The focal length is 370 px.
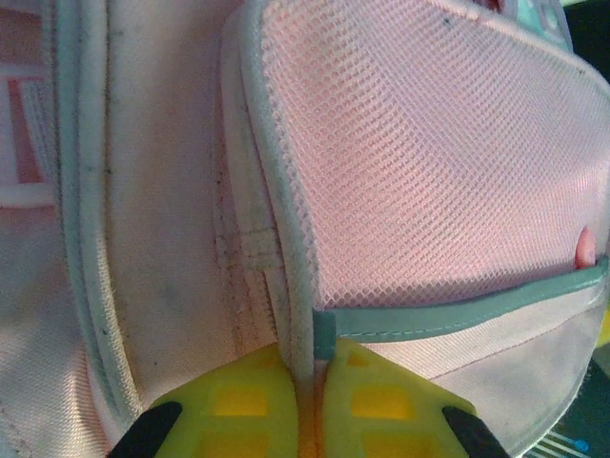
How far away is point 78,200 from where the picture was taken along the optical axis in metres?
0.09

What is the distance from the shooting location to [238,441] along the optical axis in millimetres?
59

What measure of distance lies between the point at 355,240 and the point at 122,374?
0.231ft

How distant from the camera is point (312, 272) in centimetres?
8.3

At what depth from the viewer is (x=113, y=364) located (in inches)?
3.74

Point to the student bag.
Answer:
[429, 162]

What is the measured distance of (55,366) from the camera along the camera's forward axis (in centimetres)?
9.8

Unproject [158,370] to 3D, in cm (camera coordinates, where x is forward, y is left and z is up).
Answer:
(10.0, 4.0, -3.9)

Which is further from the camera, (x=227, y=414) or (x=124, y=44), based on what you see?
(x=124, y=44)

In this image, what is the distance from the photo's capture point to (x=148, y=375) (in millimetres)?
99

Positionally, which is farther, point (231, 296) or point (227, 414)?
point (231, 296)

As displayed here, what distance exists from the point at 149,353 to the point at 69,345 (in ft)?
0.07

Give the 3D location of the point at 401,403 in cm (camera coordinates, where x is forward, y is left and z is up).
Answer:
(6.7, -1.8, -3.2)

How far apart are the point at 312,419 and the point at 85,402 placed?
2.58 inches

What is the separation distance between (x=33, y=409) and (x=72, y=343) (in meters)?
0.02

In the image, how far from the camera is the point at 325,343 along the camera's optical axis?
8.3cm

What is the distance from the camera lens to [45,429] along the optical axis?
9.8 centimetres

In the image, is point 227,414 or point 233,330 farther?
point 233,330

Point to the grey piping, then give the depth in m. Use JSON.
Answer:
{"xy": [299, 277], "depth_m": 0.082}
